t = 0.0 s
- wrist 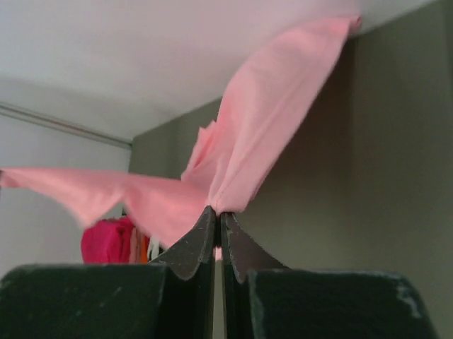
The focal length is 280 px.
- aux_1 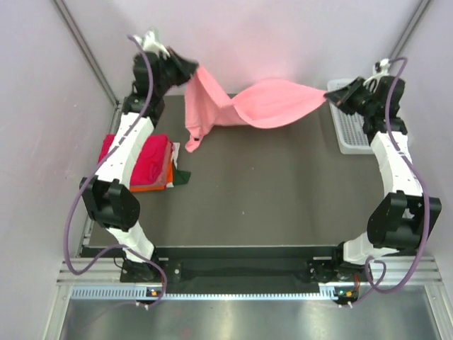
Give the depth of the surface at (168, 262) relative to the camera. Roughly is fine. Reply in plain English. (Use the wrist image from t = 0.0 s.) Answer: The distance from the camera to the surface at (168, 262) is 3 inches.
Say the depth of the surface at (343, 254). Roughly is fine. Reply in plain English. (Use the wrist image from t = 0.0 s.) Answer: Along the camera's viewing axis, the surface at (343, 254) is 15 inches out.
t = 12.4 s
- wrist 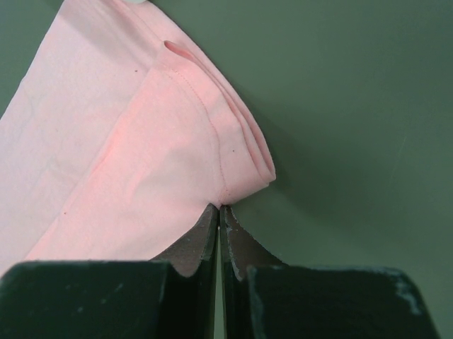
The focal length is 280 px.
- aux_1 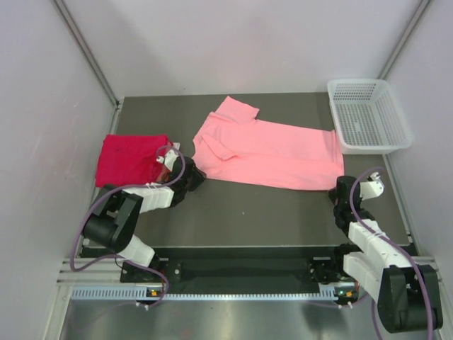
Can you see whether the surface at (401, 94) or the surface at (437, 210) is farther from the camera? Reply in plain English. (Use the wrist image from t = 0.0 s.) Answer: Measured from the camera, the farther of the surface at (401, 94) and the surface at (437, 210) is the surface at (401, 94).
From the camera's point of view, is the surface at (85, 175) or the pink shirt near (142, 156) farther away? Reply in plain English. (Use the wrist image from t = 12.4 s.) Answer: Between the pink shirt near (142, 156) and the surface at (85, 175), the object deeper in the scene is the surface at (85, 175).
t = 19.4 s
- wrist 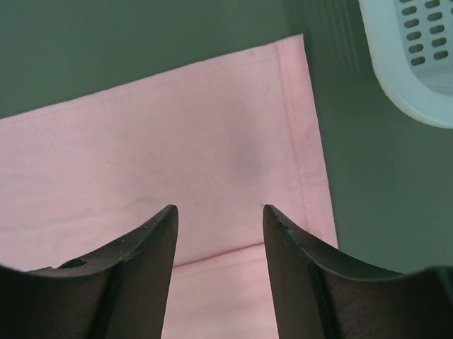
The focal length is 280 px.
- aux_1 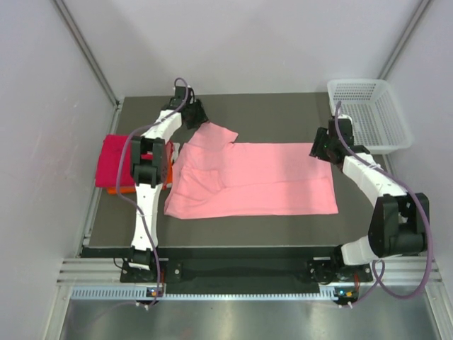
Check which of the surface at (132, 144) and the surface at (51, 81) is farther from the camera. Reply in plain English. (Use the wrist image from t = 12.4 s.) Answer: Between the surface at (132, 144) and the surface at (51, 81), the more distant from the lens is the surface at (51, 81).
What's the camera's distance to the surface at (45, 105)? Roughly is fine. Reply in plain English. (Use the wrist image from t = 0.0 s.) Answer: Relative to the camera, the surface at (45, 105) sits at a depth of 30 inches.
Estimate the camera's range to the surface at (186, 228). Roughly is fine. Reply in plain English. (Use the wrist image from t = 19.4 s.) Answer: Relative to the camera, the surface at (186, 228) sits at a depth of 10 inches.
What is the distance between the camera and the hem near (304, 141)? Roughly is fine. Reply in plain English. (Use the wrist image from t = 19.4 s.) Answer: The hem near (304, 141) is at a depth of 9 inches.
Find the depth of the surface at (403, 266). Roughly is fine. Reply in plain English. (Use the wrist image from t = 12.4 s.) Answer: Relative to the camera, the surface at (403, 266) sits at a depth of 6 inches.
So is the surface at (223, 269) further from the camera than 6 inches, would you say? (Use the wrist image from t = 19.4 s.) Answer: yes
